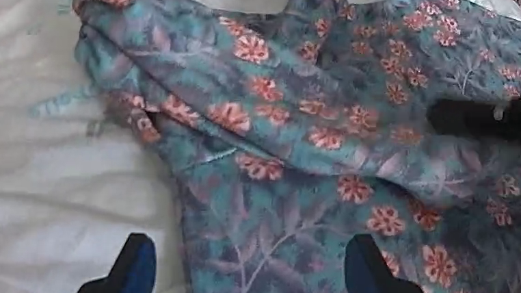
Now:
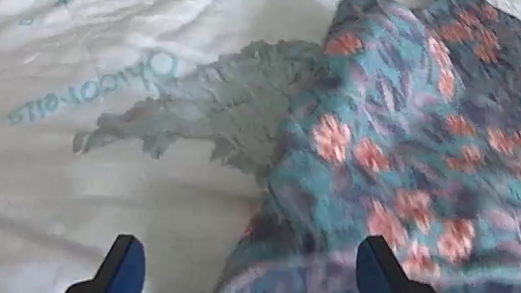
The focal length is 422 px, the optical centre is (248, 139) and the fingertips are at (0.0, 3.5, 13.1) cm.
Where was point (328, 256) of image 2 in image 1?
[302, 202]
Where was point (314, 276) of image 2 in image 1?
[291, 218]
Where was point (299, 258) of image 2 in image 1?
[277, 200]
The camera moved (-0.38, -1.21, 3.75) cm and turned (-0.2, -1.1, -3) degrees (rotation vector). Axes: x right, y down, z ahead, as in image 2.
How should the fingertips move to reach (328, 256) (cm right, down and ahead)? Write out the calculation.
Match in image 1: (302, 202)
Lens distortion: too large to triangulate
Depth ≈ 14.4 cm
Right of the camera = (x - centre x) * depth / focal length = (328 - 248) * 14.4 / 422 = 2.7 cm
Down from the camera = (y - centre y) * depth / focal length = (256 - 139) * 14.4 / 422 = 4.0 cm
From the fingertips = (right, down, depth) - fingertips = (2.7, 4.0, 14.4) - (0.0, 3.5, 13.1) = (2.7, 0.5, 1.3) cm
Between the fingers? maybe
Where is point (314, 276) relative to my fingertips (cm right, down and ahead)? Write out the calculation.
Match in image 1: (291, 218)
Lens distortion: too large to triangulate
Depth ≈ 13.8 cm
Right of the camera ≈ 2.2 cm
Down from the camera ≈ 4.7 cm
From the fingertips = (right, down, depth) - fingertips = (2.2, 4.7, 13.8) - (0.0, 3.5, 13.1) = (2.2, 1.2, 0.7) cm
Between the fingers? maybe
